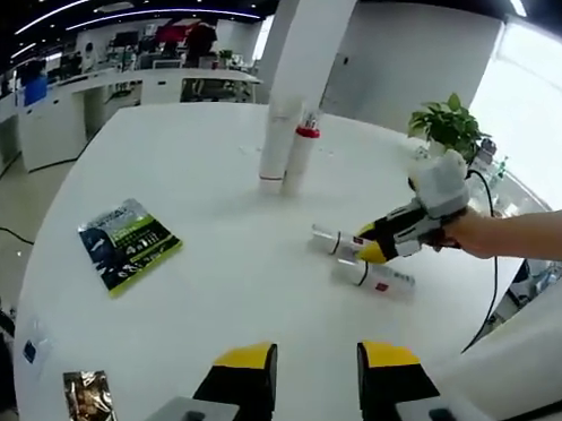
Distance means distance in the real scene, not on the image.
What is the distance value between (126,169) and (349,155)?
0.63 metres

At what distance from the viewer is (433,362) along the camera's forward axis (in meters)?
0.20

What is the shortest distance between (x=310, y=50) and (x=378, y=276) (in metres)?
2.85

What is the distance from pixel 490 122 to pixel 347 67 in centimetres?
222.7

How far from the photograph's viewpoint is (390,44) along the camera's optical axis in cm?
238.3

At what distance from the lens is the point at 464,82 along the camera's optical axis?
1.71 metres

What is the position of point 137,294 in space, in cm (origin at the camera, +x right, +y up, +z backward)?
(-16.7, -8.9, -22.4)

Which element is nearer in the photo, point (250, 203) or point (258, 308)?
point (258, 308)

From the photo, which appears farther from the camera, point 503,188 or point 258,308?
point 503,188

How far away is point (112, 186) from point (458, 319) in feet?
2.11

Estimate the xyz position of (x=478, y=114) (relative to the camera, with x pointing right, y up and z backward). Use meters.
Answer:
(1.954, 1.069, -1.675)

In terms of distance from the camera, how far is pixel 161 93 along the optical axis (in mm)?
1848

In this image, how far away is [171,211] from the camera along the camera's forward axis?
0.35 metres

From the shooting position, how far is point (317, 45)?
2316mm

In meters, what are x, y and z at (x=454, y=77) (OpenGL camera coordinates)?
(1.788, 1.538, -1.796)

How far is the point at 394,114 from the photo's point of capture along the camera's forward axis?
2.58m

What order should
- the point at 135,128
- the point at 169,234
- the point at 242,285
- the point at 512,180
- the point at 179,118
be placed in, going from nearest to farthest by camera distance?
the point at 242,285 → the point at 169,234 → the point at 135,128 → the point at 179,118 → the point at 512,180

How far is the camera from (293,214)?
402 millimetres

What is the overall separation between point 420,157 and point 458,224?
2.781 ft

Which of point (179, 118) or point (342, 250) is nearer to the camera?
point (342, 250)

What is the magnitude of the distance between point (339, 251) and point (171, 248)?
0.23 metres

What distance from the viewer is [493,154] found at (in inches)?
25.32

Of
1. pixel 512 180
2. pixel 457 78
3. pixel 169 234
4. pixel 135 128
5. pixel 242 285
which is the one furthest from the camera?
pixel 457 78
